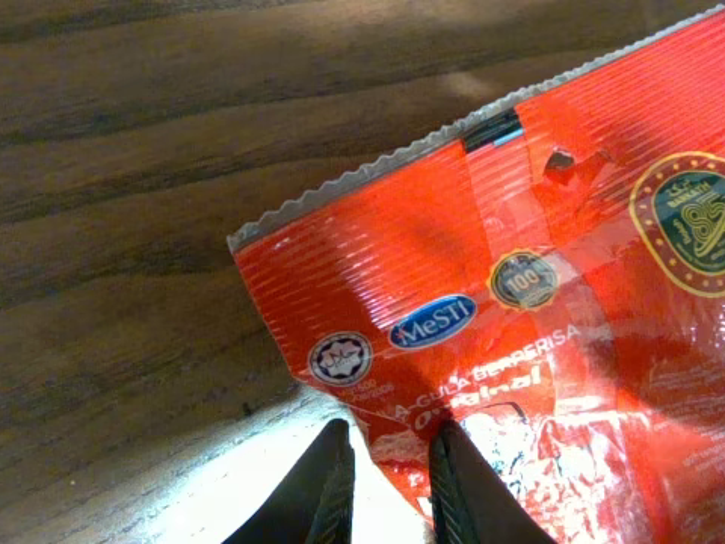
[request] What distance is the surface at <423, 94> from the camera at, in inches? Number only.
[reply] 4.3
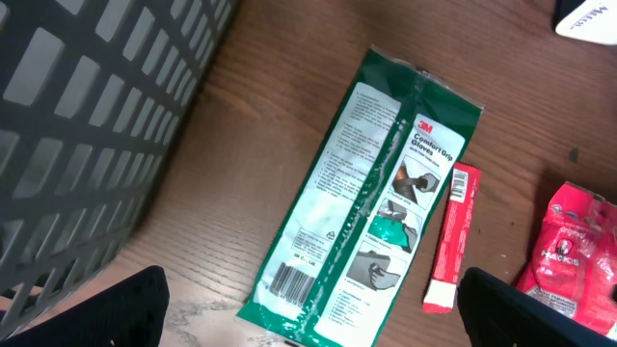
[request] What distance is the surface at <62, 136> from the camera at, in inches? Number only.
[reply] 5.1
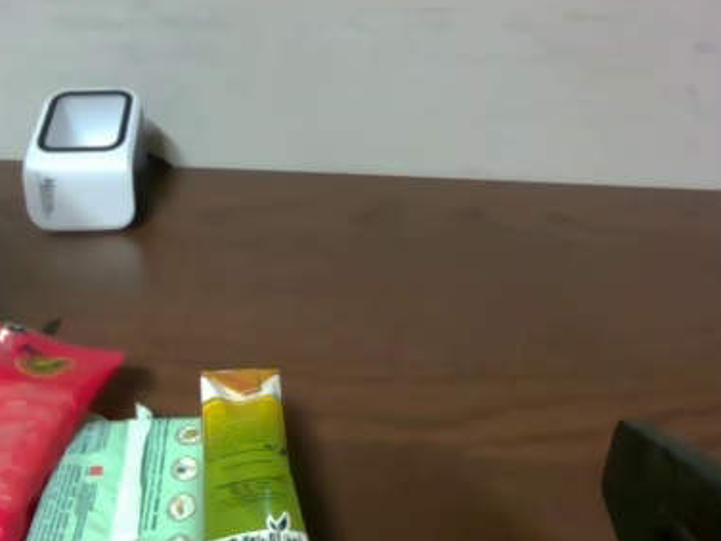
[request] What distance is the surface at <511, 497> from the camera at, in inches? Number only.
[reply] 11.9
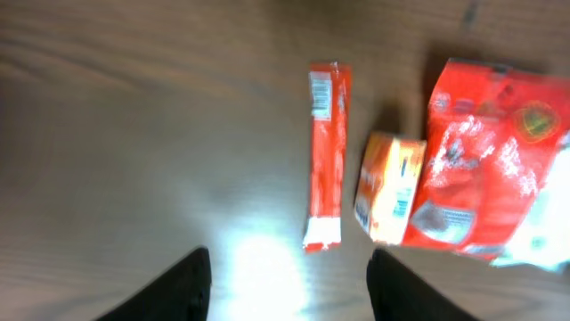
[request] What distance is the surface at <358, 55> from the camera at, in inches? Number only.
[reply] 8.9
